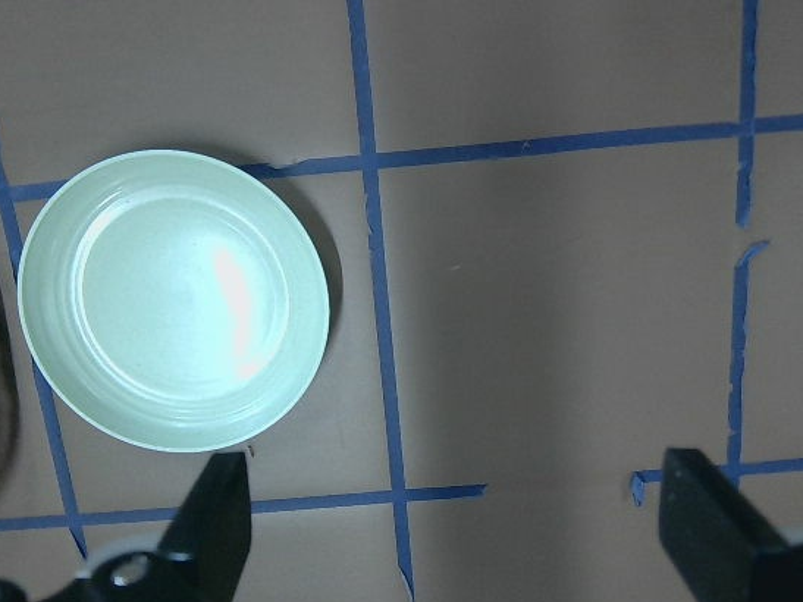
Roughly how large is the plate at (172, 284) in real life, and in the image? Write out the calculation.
Physical size ≈ 19.4 cm
Edge pixels: (18, 300), (326, 300)
Size in the image = 326 − 18 = 308 px
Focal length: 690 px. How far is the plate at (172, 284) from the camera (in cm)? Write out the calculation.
Distance from the camera = focal length × physical size / size in the image = 690 × 19.4 / 308 = 43.5 cm
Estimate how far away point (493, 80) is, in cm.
42.2
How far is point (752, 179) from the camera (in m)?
0.437
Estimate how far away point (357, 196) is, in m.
0.439
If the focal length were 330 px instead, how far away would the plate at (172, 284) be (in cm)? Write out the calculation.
Distance from the camera = focal length × physical size / size in the image = 330 × 19.4 / 308 = 20.8 cm
